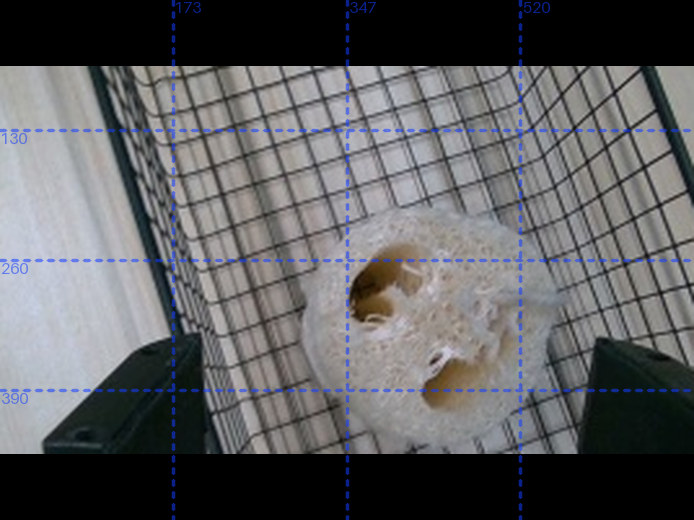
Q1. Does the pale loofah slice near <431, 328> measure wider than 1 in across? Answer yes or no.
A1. Yes.

